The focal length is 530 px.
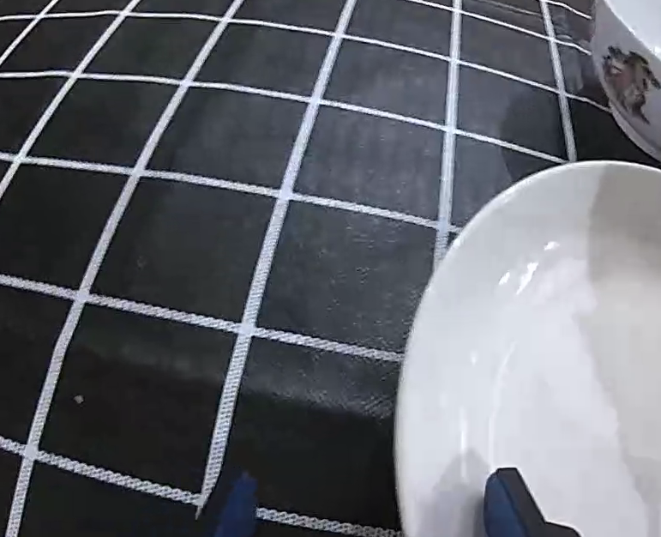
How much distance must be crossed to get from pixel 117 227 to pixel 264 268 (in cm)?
4.7

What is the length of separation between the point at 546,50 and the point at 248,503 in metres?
0.226

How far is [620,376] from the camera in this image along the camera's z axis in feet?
0.425

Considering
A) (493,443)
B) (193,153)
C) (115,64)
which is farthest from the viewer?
(115,64)

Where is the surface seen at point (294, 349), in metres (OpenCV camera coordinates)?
(-0.009, 0.020, 0.131)

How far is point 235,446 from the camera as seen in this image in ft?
0.385

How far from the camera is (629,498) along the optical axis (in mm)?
114

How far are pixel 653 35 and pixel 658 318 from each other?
14.0 centimetres

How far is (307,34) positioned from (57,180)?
0.112 metres

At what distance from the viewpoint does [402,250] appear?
15.0 centimetres

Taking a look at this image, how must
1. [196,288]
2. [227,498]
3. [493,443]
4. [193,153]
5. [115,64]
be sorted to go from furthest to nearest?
1. [115,64]
2. [193,153]
3. [196,288]
4. [493,443]
5. [227,498]

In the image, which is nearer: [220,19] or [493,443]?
[493,443]

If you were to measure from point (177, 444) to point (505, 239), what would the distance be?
9.4 cm

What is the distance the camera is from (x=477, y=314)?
0.396ft

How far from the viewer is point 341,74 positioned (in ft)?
0.618

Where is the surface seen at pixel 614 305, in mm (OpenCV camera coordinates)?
(83, 9, 138)

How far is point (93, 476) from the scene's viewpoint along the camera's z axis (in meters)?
0.110

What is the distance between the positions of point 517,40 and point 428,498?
20.7cm

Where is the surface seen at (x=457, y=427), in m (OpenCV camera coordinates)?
(0.028, 0.034, 0.108)

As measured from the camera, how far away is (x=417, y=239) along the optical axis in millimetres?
152

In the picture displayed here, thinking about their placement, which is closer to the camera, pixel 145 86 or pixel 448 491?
pixel 448 491

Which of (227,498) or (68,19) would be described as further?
(68,19)

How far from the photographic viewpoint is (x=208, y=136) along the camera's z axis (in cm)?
16.6
